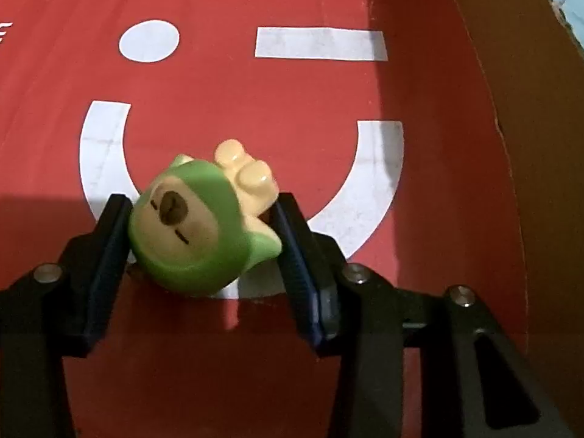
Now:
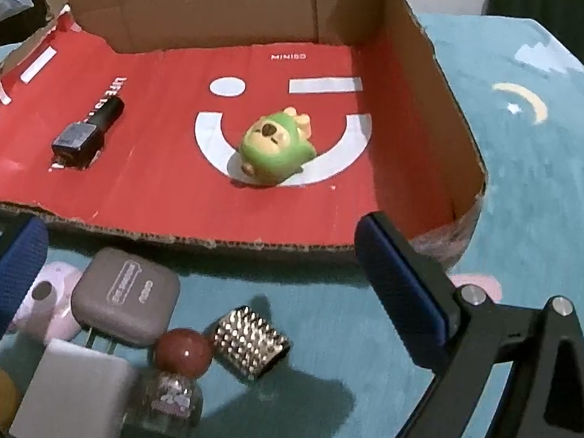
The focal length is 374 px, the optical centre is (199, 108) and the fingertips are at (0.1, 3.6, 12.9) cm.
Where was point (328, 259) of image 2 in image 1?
out of view
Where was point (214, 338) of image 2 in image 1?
out of view
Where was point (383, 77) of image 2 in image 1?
[424, 35]
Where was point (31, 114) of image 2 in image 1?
out of view
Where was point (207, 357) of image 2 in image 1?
out of view
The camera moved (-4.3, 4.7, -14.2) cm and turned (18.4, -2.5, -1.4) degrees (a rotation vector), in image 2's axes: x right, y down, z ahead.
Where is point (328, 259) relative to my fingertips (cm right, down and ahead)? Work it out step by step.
Match in image 1: out of view, so can't triangulate
Depth by eye ≈ 15.9 cm
Right of the camera ≈ 6.1 cm
Down from the camera ≈ 7.1 cm
Offset = (right, down, depth) − fingertips = (6.1, 7.1, 15.9) − (0.1, 3.6, 12.9) = (6.0, 3.5, 3.0) cm
Would the fingertips close on that exact spot? no
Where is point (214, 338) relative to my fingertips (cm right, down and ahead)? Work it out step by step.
Match in image 1: out of view, so can't triangulate
Depth by eye ≈ 14.4 cm
Right of the camera ≈ 0.6 cm
Down from the camera ≈ 10.2 cm
Offset = (right, down, depth) − fingertips = (0.6, 10.2, 14.4) − (0.1, 3.6, 12.9) = (0.5, 6.6, 1.5) cm
Would the fingertips close on that exact spot? no
